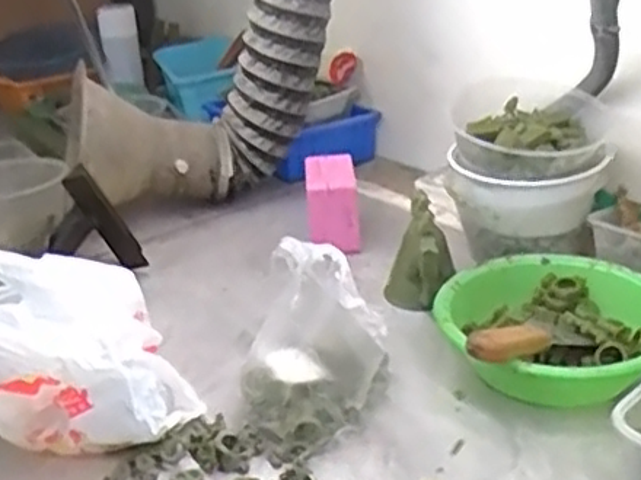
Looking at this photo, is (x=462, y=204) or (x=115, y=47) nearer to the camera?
(x=462, y=204)

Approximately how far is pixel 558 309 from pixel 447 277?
4.21 inches

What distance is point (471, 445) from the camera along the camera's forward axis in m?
0.667

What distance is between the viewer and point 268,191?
119.2cm

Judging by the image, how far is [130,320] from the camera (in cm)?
69.5

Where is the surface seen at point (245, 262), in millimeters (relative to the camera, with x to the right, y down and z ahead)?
(-90, 27, 1025)

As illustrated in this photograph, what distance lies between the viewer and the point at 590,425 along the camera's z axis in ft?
2.263

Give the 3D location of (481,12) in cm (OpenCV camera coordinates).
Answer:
(23.8, -33.7, 125.8)

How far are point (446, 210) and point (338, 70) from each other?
0.334 metres

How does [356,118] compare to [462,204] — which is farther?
[356,118]

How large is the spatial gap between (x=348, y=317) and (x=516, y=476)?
0.172 meters

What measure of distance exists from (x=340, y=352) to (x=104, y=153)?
1.580 ft

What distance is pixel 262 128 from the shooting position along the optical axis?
3.580 feet

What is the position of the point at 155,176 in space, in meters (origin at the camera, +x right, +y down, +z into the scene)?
(-0.211, -0.081, 1.087)

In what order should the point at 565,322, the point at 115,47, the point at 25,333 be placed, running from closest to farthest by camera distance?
1. the point at 25,333
2. the point at 565,322
3. the point at 115,47

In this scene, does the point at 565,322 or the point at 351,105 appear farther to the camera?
the point at 351,105

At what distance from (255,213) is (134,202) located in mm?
159

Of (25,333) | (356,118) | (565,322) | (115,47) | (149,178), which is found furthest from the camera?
(115,47)

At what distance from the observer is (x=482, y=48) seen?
50.75 inches

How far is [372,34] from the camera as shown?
1.300 metres

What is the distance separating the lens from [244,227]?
109.9cm

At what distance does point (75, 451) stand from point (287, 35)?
565 mm

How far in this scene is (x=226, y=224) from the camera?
3.642ft
